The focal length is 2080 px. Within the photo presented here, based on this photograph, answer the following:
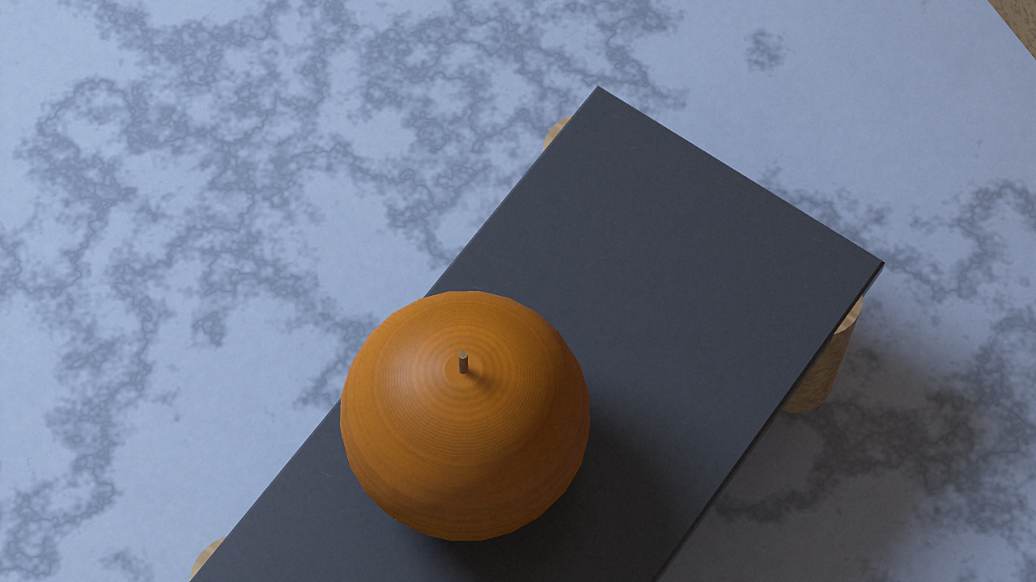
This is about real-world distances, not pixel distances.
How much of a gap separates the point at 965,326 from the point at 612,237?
0.14 meters

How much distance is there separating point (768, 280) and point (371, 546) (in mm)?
146

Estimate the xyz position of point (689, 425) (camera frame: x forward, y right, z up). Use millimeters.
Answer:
(615, 51, -40)

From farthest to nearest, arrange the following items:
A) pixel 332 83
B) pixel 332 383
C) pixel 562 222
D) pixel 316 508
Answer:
pixel 332 83 > pixel 332 383 > pixel 562 222 > pixel 316 508

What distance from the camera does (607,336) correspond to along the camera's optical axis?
0.63m

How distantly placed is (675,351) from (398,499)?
11.0 cm

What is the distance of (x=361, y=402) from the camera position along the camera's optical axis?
1.839ft

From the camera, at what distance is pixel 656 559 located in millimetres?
597

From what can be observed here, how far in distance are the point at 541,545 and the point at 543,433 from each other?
56mm

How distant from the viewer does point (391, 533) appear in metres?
0.60

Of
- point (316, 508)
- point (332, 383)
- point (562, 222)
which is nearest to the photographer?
point (316, 508)

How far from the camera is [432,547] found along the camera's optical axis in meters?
0.60

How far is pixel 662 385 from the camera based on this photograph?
24.43 inches

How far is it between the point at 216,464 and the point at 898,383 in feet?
0.74

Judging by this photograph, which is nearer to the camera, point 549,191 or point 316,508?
point 316,508

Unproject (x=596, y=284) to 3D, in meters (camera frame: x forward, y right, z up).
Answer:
(0.635, 0.024, 0.002)

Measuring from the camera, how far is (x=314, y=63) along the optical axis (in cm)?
74.1

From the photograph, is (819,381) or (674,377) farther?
(819,381)

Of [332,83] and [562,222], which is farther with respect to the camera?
[332,83]

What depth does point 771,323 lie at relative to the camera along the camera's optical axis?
630 mm

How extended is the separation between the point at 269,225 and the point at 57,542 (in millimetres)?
130

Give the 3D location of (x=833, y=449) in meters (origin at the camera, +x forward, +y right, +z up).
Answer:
(0.679, 0.103, -0.052)

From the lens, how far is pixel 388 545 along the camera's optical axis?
0.60 metres
